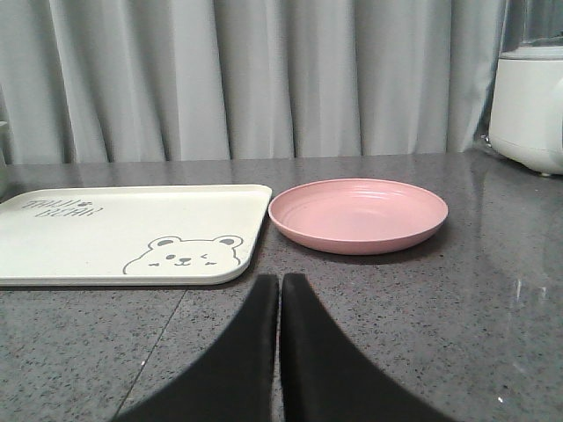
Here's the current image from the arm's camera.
Is the gripper to the left of the pink plate at pixel (339, 215) in the image? Answer in JSON.
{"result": true}

The tray at pixel (139, 235) vs the bear drawing at pixel (171, 255), closer to tool tip? Answer in JSON.
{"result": "bear drawing"}

What forward distance along the approach axis separates the fingertips from the pink plate at pixel (339, 215)? (Unit: mm) Answer in JSON.
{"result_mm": 382}

